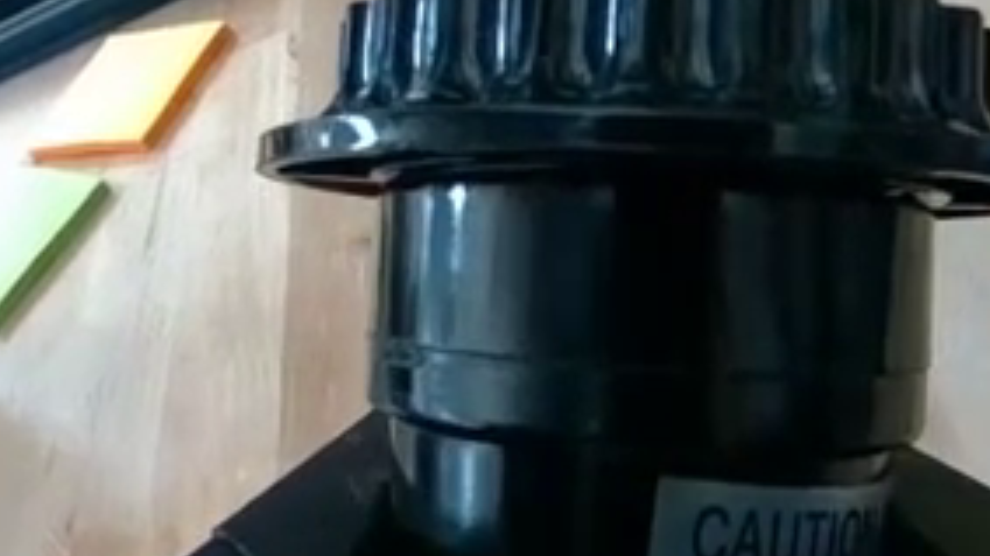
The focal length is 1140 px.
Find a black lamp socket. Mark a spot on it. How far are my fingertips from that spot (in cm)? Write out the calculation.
Where the fingertips would meet: at (616, 444), depth ≈ 11.0 cm
Black lamp socket: at (648, 309), depth ≈ 7.2 cm
Ahead = object depth - fingertip depth = 7.2 - 11.0 = -3.8 cm
Right of the fingertips ≈ -0.1 cm
Down from the fingertips ≈ -1.5 cm
Total distance = √(ahead² + right² + down²) = √((-3.8)² + (-0.1)² + (-1.5)²) = 4.1 cm
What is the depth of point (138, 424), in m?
0.362
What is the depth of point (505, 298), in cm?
7.4
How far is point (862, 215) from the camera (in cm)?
7.5
